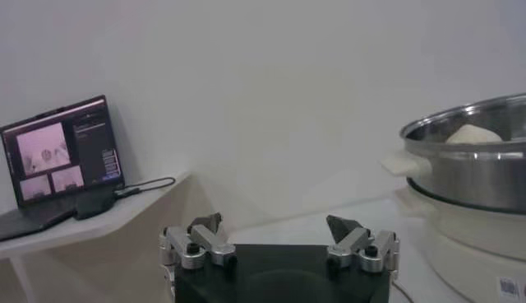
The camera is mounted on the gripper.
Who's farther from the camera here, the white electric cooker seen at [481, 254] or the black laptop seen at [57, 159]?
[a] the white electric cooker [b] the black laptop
[b] the black laptop
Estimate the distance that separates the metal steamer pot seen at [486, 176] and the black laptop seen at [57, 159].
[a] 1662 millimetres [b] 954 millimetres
[b] 954 millimetres
